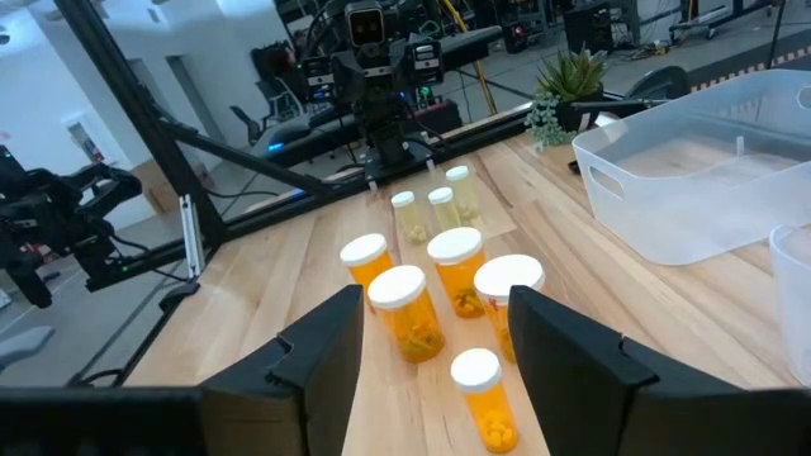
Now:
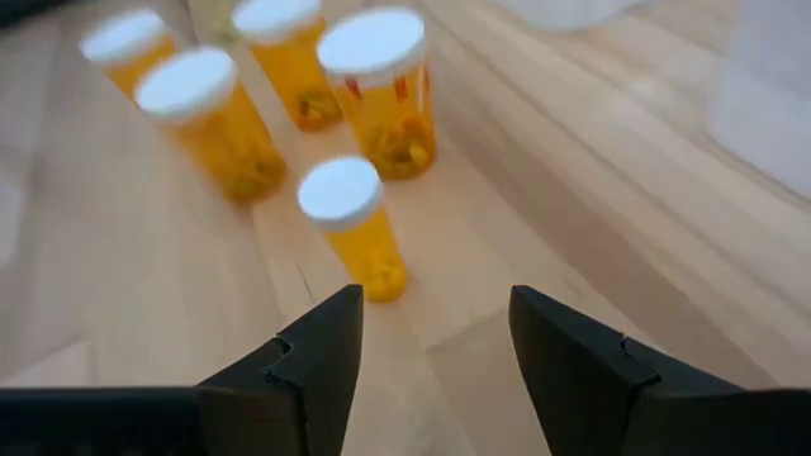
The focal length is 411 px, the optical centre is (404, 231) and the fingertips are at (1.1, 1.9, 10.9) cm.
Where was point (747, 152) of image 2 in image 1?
out of view
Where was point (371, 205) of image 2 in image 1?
[494, 381]
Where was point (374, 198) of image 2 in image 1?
[496, 376]
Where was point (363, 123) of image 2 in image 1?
[497, 324]
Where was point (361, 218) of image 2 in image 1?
[487, 388]
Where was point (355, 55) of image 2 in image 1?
[496, 284]
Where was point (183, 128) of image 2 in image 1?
[387, 312]
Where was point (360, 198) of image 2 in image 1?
[488, 375]
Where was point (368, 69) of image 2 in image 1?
[502, 295]
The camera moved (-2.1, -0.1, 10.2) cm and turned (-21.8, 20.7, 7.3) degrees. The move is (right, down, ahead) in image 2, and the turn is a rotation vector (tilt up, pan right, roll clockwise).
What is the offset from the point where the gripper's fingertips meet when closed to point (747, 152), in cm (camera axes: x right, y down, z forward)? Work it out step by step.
Match in image 1: out of view, so can't triangulate
Depth by eye ≈ 16.8 cm
Right of the camera ≈ 14.2 cm
Down from the camera ≈ -3.3 cm
Offset = (right, down, depth) - fingertips = (14.2, -3.3, 16.8) - (1.1, 1.9, 10.9) = (13.1, -5.2, 5.9) cm
If I closed now, would that point be between the fingertips? no
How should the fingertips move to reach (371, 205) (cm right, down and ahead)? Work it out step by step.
Match in image 1: (494, 381)
Lens distortion: small
Without the rotation = (494, 381) rotated by (21.8, -20.7, -7.3) degrees = (349, 214)
Shift in x = 349 - 371 = -22 px
Pixels from centre = 349 - 404 = -55 px
Depth = (focal length * move right - pixels from centre * move ahead) / shift = (411 * (-2.1) - (-55) * 10.2) / (-22) = (-863.1 - (-561)) / (-22) = -302.1 / (-22) = 13.7 cm
Right of the camera = (x - centre x) * depth / focal length = (371 - 404) * 13.7 / 411 = -1.1 cm
Down from the camera = (y - centre y) * depth / focal length = (205 - 231) * 13.7 / 411 = -0.9 cm
Offset = (right, down, depth) - fingertips = (-1.1, -0.9, 13.7) - (1.1, 1.9, 10.9) = (-2.2, -2.8, 2.8) cm
If I closed now, would that point be between the fingertips? no
